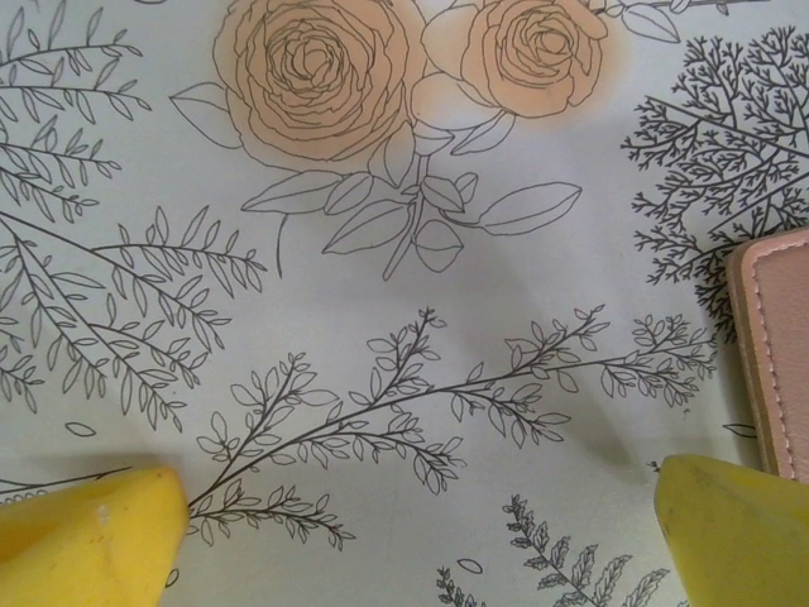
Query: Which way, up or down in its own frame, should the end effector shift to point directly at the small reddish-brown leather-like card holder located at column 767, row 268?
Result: up
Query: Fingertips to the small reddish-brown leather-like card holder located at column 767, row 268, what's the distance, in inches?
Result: 3.1
